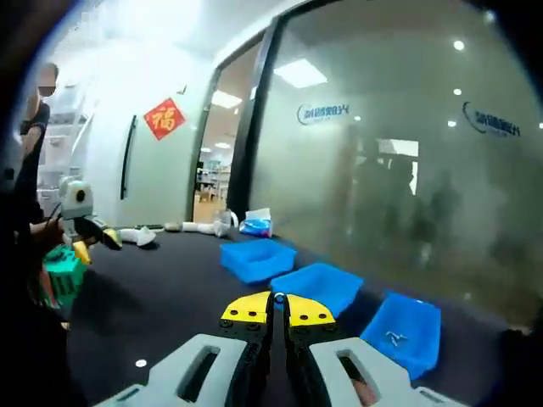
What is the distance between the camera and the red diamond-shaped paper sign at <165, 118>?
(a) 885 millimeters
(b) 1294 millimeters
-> b
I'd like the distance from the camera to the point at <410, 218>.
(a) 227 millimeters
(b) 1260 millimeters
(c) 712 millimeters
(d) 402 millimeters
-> d
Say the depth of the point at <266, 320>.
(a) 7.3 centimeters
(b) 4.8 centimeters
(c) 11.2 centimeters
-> a
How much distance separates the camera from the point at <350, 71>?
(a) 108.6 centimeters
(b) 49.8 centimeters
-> b
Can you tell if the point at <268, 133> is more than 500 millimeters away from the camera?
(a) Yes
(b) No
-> a
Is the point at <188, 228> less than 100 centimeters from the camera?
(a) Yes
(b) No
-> a
